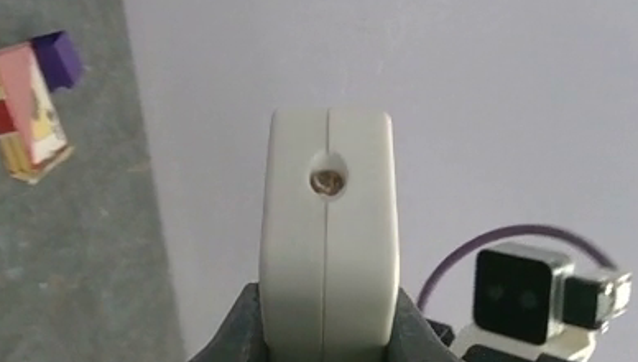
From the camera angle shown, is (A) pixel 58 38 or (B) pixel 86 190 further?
(B) pixel 86 190

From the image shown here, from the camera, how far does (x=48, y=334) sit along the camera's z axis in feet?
1.819

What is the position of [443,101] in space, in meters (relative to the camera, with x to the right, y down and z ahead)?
(0.147, -0.094, 0.844)

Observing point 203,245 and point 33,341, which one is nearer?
point 33,341

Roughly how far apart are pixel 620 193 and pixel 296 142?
779 mm

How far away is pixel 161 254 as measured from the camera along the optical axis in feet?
2.693

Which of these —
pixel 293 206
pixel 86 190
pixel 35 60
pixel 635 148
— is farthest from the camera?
pixel 635 148

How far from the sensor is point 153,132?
877 mm

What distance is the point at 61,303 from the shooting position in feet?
1.923

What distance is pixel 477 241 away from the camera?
827 millimetres

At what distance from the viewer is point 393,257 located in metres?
0.105

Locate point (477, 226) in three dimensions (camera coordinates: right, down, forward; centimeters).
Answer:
(18.6, 5.3, 82.9)

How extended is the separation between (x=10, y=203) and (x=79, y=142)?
146 mm

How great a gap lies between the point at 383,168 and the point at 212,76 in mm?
797

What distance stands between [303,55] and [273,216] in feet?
2.559

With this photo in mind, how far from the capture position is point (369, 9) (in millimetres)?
864

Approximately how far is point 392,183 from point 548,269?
9.25 inches

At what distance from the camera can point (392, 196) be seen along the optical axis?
10.8 cm

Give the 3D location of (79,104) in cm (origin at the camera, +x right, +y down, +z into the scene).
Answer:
(-23.1, -7.4, 69.7)

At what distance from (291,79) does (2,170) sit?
40.5cm

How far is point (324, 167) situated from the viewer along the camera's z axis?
111 millimetres

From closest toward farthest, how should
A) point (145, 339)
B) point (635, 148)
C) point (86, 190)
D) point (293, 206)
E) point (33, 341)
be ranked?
point (293, 206), point (33, 341), point (86, 190), point (145, 339), point (635, 148)

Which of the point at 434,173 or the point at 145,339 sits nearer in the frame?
the point at 145,339
